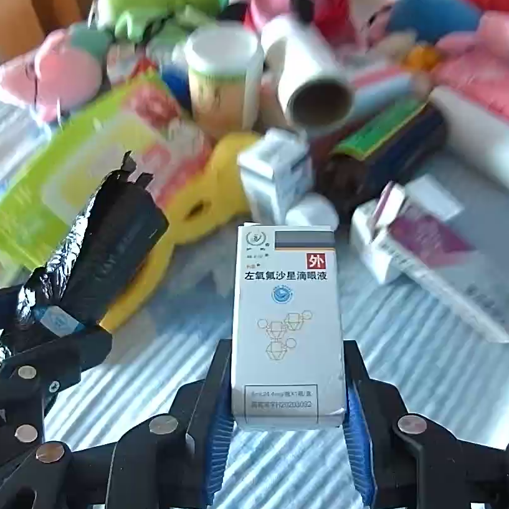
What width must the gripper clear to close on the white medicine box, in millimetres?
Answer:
31 mm
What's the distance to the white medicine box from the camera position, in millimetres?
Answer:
107 mm
